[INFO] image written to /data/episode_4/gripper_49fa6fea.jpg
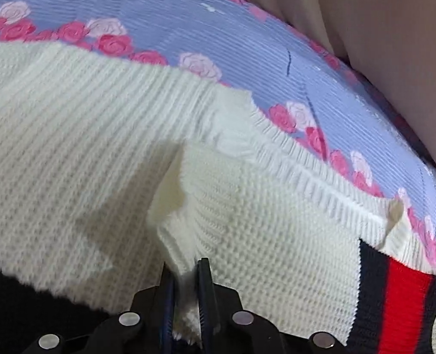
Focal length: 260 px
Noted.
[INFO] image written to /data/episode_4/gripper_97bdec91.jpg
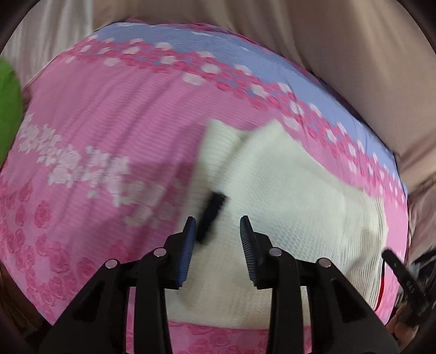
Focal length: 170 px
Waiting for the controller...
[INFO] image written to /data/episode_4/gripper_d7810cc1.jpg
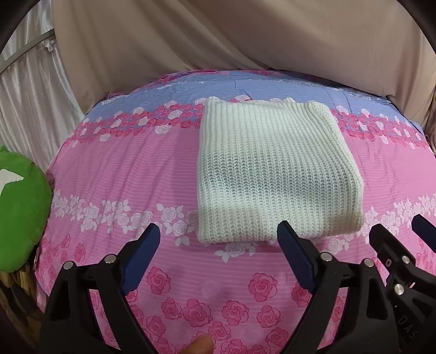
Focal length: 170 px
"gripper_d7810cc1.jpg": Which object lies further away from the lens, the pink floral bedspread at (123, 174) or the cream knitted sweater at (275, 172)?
pink floral bedspread

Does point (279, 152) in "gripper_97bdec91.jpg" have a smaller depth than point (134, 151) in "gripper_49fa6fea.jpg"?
nope

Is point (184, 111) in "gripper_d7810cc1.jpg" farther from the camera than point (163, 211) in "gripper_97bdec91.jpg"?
yep

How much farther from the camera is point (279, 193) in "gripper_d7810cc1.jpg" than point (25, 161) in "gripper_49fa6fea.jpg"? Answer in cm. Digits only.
8.8

